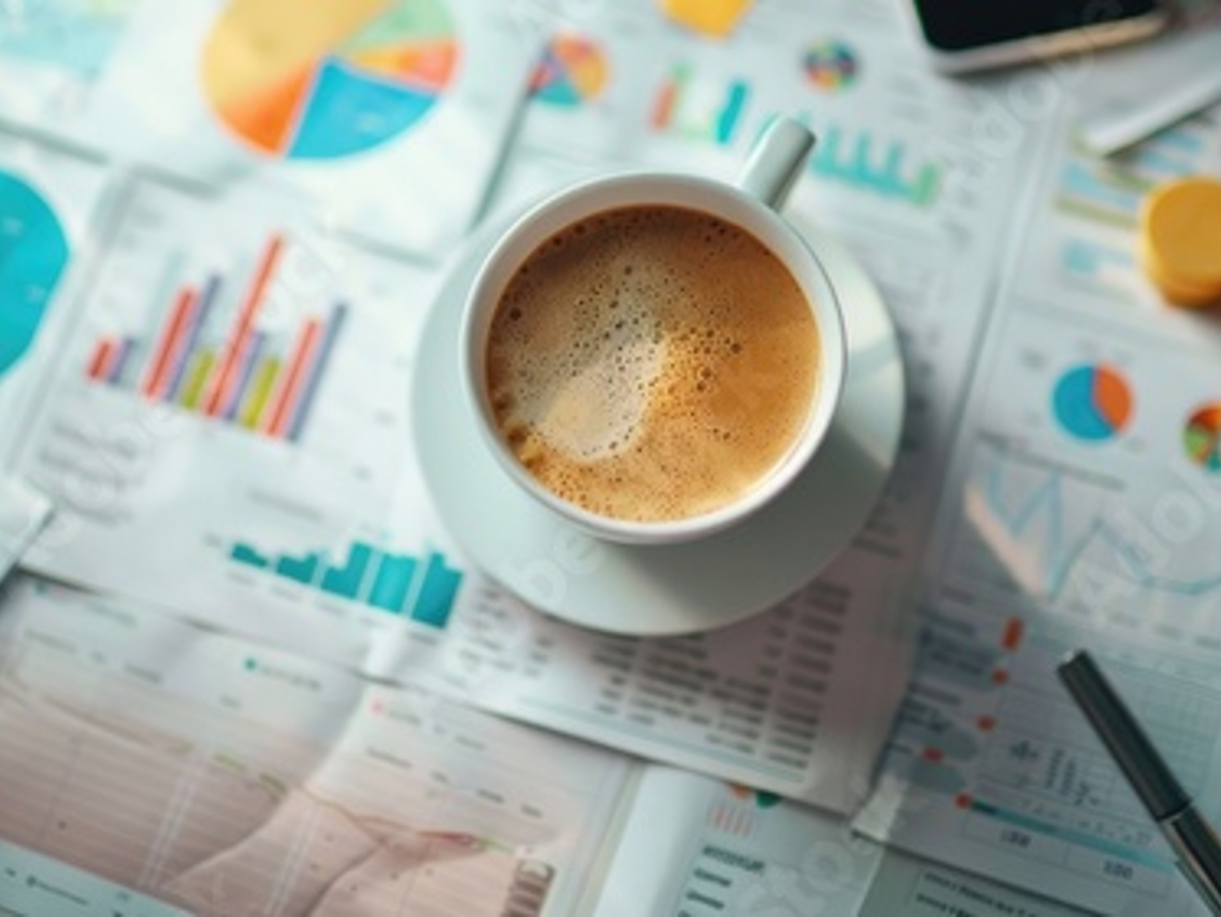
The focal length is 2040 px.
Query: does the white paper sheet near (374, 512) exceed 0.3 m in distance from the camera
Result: Yes
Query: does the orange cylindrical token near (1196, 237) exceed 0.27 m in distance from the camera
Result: Yes
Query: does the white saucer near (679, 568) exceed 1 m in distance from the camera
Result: No
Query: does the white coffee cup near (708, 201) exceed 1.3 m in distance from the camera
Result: No
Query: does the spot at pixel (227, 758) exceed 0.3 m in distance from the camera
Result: Yes
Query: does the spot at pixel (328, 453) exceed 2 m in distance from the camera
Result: No
